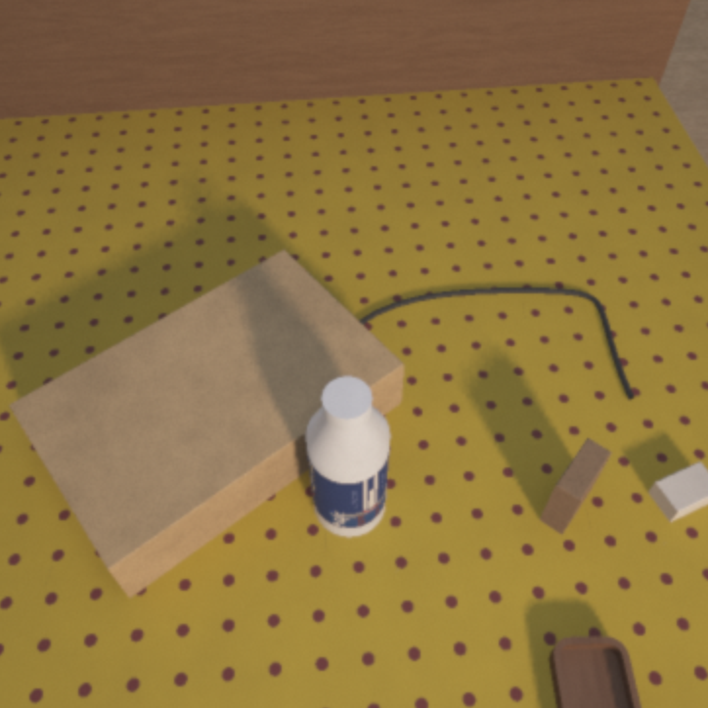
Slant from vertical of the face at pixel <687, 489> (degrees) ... 90
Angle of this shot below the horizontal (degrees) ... 54
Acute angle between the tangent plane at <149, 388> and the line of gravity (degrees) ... 90
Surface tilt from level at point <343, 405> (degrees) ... 1
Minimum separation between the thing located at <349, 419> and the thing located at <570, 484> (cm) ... 11.4
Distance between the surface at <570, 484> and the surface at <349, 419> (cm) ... 17.2
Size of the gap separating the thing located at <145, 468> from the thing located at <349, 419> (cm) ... 1.4
